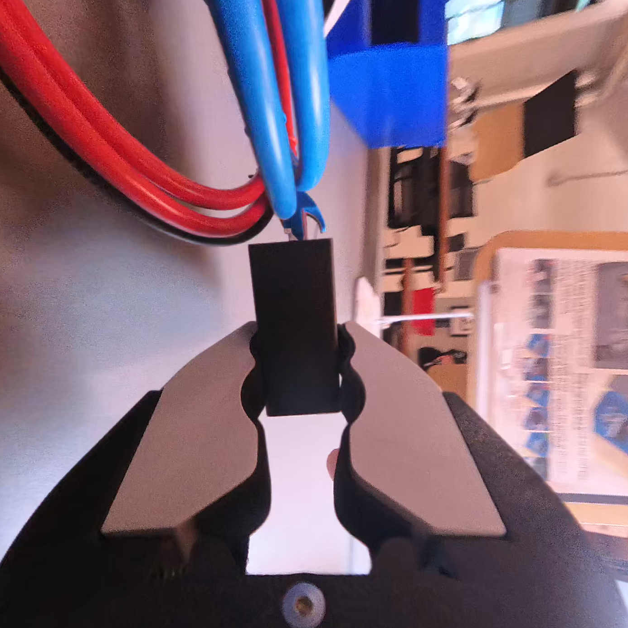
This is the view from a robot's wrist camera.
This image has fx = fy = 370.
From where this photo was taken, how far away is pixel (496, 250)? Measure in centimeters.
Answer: Roughly 45.3 cm
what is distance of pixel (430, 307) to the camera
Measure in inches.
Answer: Roughly 72.9 in
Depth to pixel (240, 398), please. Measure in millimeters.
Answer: Roughly 89 mm
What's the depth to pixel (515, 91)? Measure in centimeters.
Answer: Roughly 478.8 cm
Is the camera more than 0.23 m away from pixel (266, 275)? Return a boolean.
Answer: False
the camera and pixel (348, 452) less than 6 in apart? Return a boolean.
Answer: True
